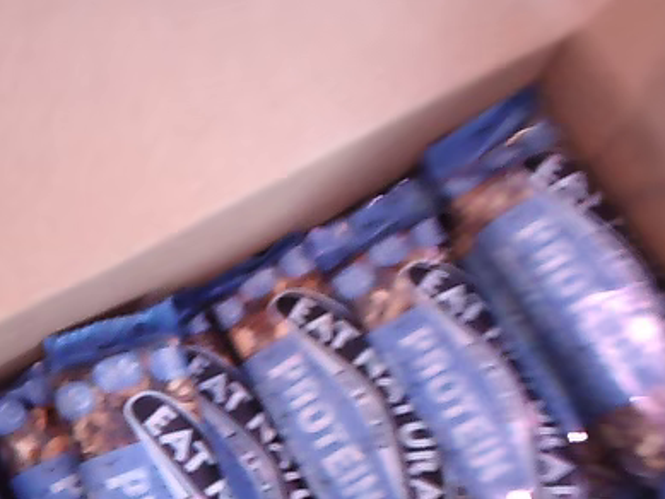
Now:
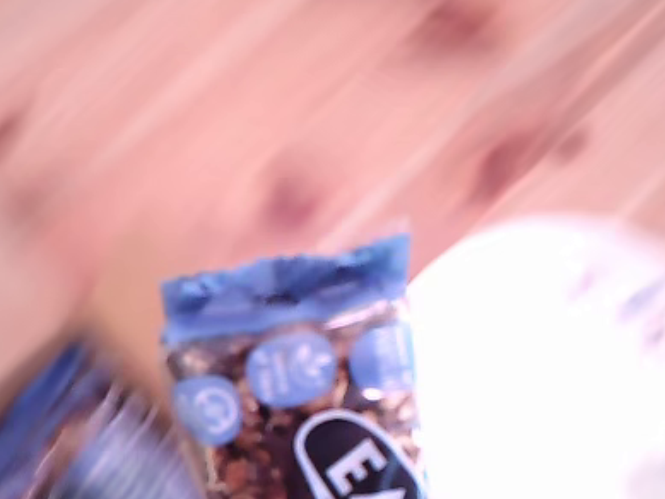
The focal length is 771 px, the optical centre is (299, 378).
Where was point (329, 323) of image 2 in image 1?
moved
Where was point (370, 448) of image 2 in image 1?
moved
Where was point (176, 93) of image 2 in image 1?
out of view
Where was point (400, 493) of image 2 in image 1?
moved
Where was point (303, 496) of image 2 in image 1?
moved
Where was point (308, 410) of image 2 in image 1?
moved
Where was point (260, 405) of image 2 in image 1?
moved
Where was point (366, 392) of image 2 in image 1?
moved
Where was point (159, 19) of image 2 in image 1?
out of view
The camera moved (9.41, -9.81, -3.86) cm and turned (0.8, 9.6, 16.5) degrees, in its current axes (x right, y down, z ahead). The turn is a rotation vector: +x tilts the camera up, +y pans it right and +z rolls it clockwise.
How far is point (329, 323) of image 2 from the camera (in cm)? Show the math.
Match in image 1: it moved, so can't triangulate
Depth by eye ≈ 10.5 cm
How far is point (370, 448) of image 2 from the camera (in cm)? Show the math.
Match in image 1: it moved, so can't triangulate
Depth by eye ≈ 10.7 cm
